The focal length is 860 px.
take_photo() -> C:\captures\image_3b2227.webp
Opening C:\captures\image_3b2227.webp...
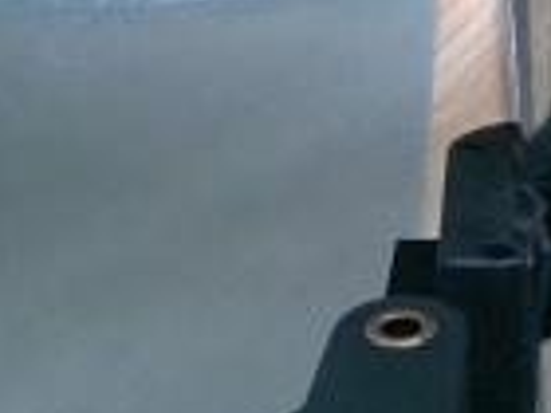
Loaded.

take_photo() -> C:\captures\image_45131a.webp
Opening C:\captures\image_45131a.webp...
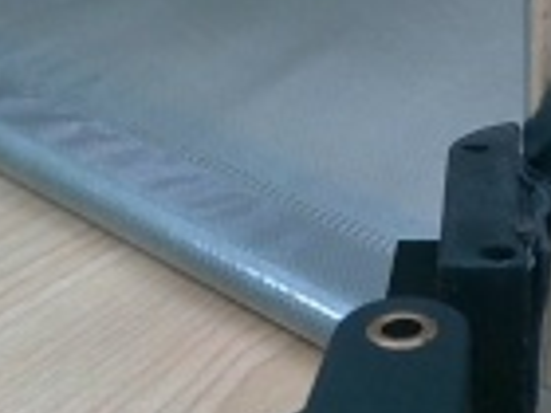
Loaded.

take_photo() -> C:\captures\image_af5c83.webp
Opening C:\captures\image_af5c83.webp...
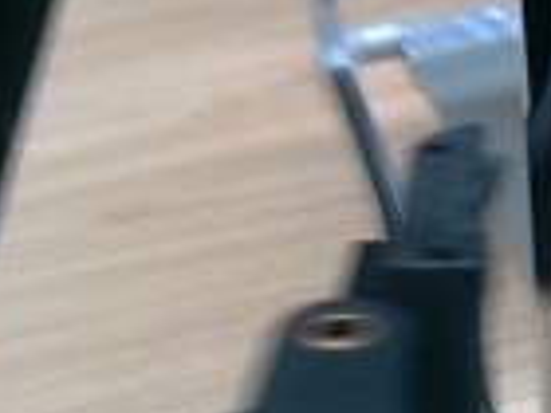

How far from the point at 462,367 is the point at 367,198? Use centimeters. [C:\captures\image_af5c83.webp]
21cm.
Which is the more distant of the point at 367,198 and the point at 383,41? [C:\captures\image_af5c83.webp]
The point at 383,41.
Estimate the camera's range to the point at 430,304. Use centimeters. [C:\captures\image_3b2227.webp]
7cm.
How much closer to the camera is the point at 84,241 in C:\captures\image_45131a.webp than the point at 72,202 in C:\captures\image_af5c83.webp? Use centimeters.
13cm.
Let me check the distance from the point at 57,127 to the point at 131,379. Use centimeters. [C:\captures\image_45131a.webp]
8cm.
